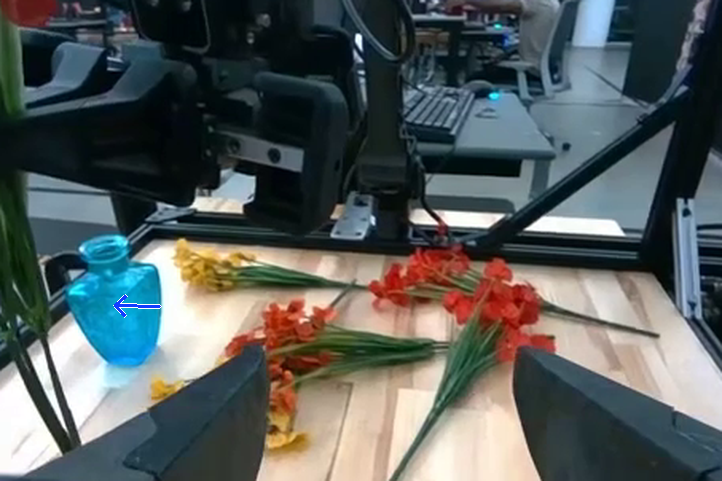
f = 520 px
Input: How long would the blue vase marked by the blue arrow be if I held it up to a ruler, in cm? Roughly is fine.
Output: 14 centimetres
